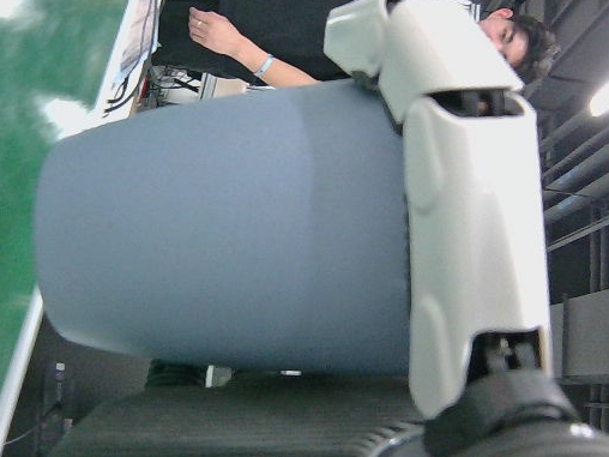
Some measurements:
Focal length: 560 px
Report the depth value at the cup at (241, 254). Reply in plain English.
It's about 12.5 cm away.

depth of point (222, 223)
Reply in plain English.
Roughly 12.5 cm.

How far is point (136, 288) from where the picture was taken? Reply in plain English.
The camera is 13.3 cm from point (136, 288).

